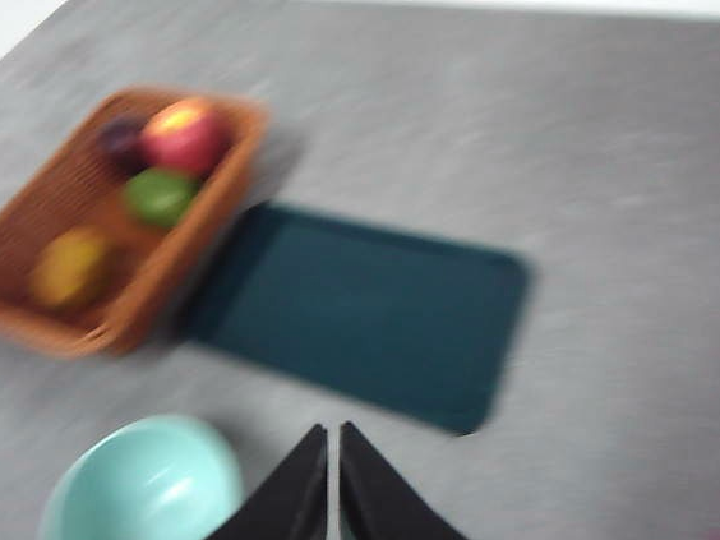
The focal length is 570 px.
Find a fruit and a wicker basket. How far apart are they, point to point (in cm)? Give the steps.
Fruit: at (160, 194), depth ≈ 50.4 cm
Wicker basket: at (74, 190), depth ≈ 57.0 cm
Gap across the image ≈ 10.5 cm
Depth gap = 57.0 - 50.4 = 6.6 cm
Straight-line distance = √(gap across the image² + depth gap²) = √(10.5² + 6.6²) = 12.4 cm
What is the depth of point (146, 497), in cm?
40.2
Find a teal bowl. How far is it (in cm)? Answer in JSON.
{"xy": [155, 485], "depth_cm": 40.4}
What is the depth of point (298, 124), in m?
0.62
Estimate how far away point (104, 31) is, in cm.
81.9
